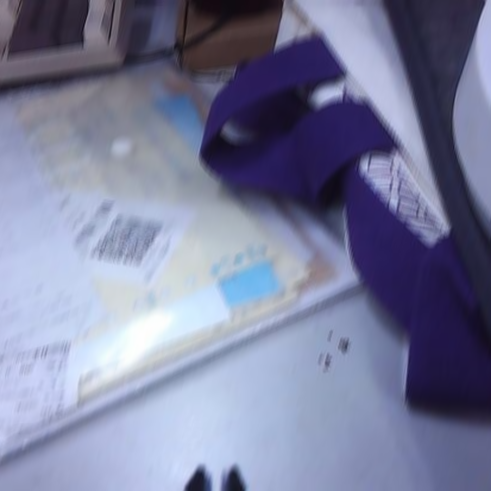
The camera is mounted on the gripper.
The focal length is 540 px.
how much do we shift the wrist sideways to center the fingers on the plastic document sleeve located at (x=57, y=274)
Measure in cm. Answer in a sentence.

Laterally, the plastic document sleeve located at (x=57, y=274) lies away from the gripper tips by 9.5 centimeters left.

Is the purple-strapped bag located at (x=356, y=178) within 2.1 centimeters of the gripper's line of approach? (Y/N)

N

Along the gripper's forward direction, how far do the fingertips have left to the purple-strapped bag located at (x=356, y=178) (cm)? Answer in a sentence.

Counting only the direction the gripper points, the purple-strapped bag located at (x=356, y=178) is ahead of the jaw tips by 16.3 centimeters.

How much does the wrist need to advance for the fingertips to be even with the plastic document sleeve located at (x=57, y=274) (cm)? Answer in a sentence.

Measured along the approach axis, the fingertips are short of the plastic document sleeve located at (x=57, y=274) by 15.7 centimeters.

